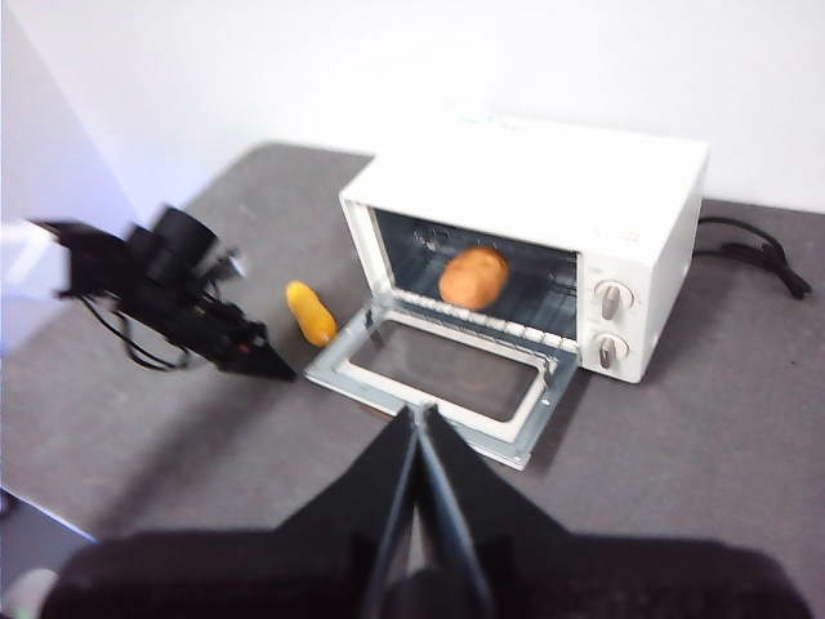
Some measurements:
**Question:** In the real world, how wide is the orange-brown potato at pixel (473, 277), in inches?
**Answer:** The orange-brown potato at pixel (473, 277): about 2.7 in.

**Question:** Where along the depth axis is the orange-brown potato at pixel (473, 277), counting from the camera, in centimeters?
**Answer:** Close to 64.9 cm.

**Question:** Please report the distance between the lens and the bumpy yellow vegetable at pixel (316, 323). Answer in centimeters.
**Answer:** That's 77.9 cm.

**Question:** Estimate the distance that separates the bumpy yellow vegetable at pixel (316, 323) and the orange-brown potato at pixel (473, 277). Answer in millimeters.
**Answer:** That's roughly 244 mm.

